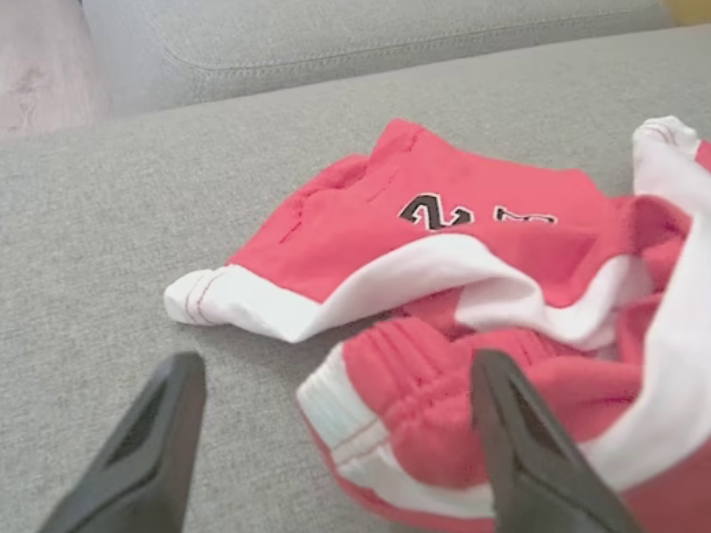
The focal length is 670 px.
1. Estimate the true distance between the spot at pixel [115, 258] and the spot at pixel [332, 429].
0.170 m
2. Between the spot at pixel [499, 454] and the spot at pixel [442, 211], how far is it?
0.169 m
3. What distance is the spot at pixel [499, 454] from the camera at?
0.087 m
